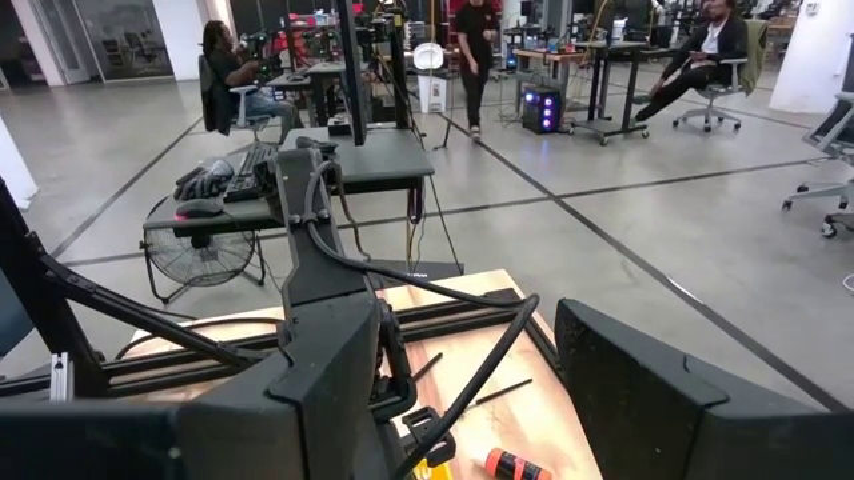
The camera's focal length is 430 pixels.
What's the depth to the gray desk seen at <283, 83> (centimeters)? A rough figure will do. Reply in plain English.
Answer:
The gray desk seen at <283, 83> appears at a camera distance of 348 cm.
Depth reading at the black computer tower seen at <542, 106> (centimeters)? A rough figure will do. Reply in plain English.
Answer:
From the viewpoint of this photo, the black computer tower seen at <542, 106> is 511 cm away.
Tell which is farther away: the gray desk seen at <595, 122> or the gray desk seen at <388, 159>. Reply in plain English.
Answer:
Between the gray desk seen at <388, 159> and the gray desk seen at <595, 122>, the one that lies farther from the camera is the gray desk seen at <595, 122>.
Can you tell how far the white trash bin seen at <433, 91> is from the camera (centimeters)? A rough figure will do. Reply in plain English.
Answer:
The distance between the camera and the white trash bin seen at <433, 91> comes out to 620 cm.
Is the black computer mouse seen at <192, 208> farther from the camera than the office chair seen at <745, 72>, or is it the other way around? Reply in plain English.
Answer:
Comparing the office chair seen at <745, 72> and the black computer mouse seen at <192, 208>, the more distant object is the office chair.
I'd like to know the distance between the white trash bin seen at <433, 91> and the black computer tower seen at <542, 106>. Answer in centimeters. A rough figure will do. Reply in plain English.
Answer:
A string stretched from the white trash bin seen at <433, 91> to the black computer tower seen at <542, 106> would measure 177 cm.
